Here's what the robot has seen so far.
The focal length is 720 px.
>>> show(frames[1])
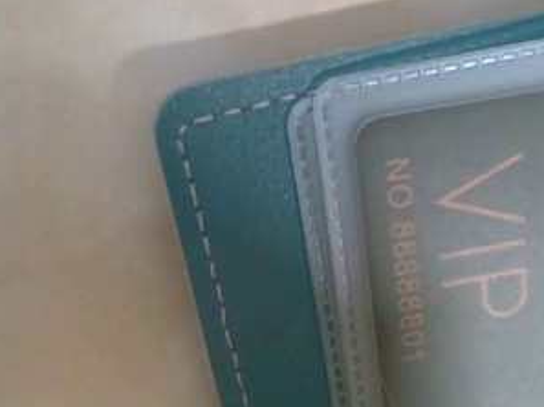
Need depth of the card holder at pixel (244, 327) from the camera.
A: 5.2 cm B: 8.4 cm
B
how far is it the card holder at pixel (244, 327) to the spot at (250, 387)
0.8 cm
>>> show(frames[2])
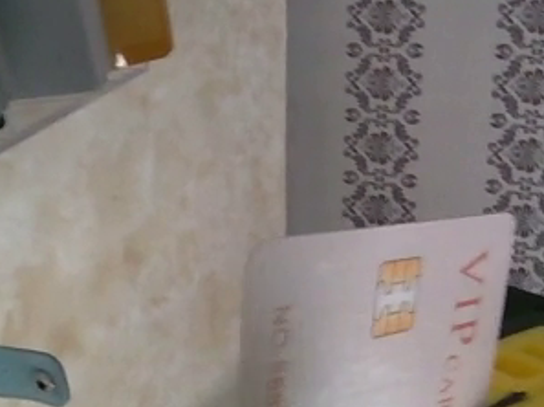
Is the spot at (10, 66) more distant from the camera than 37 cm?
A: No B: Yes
A
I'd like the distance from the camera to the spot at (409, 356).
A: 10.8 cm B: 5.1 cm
A
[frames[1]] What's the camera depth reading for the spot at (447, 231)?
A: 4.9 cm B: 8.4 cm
B
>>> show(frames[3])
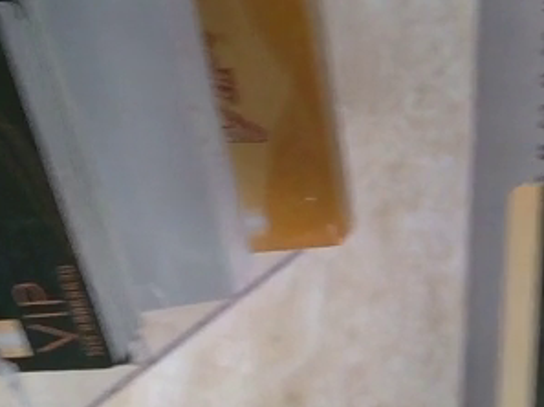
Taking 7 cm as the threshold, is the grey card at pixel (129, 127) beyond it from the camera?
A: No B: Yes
B
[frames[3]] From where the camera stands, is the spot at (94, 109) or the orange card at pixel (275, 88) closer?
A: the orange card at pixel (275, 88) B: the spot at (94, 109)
B
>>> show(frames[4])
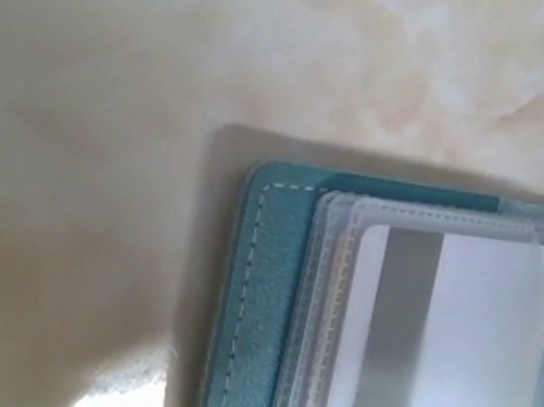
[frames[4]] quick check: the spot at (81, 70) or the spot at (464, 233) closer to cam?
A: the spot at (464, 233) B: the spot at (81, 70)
B
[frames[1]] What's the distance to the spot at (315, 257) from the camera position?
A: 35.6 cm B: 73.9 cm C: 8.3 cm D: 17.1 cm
C
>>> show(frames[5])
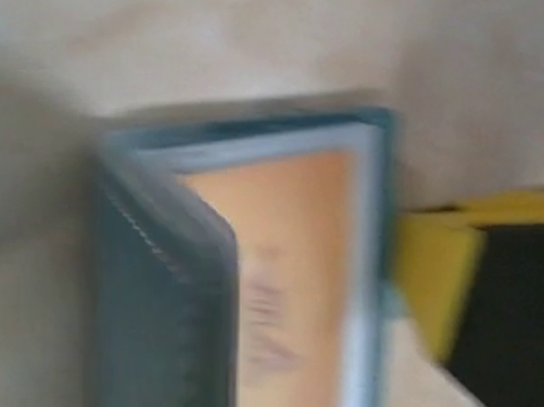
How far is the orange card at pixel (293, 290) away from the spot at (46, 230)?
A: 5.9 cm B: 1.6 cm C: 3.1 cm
A
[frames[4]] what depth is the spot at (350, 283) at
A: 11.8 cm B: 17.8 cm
A
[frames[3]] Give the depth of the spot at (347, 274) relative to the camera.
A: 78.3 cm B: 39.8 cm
B
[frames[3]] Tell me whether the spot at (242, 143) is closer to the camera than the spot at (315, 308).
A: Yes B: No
A
